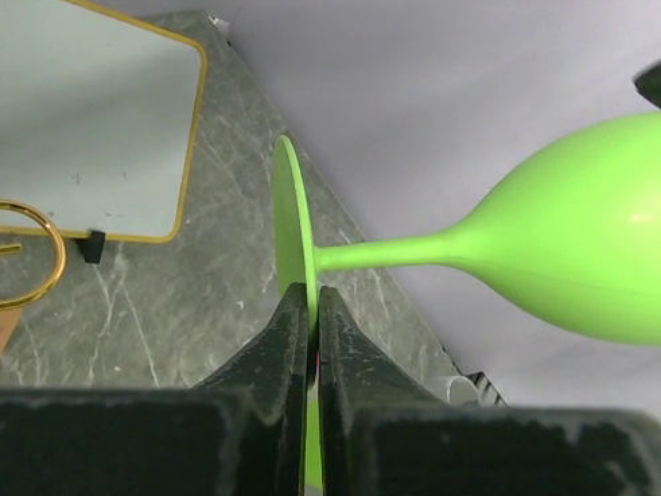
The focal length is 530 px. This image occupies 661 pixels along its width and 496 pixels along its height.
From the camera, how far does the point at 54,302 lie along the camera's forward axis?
1.561 feet

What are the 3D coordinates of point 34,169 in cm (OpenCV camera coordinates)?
(-26.0, -6.9, 45.2)

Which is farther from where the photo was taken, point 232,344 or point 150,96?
point 232,344

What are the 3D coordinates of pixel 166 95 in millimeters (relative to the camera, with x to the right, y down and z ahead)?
(-165, -154, 521)

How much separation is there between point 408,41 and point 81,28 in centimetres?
42.7

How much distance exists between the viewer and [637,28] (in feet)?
1.908

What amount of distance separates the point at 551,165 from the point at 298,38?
0.716 m

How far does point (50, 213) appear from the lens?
0.470m

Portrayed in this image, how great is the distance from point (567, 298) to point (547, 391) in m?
0.796

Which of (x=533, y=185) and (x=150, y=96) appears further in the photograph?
(x=150, y=96)

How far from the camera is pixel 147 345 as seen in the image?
52.0 cm

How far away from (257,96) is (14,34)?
0.405 meters

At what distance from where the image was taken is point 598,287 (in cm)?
13.8

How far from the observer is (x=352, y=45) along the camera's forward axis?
2.473 ft

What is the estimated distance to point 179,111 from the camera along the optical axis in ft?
1.751

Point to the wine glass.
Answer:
(618, 240)

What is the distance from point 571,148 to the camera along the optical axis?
151mm
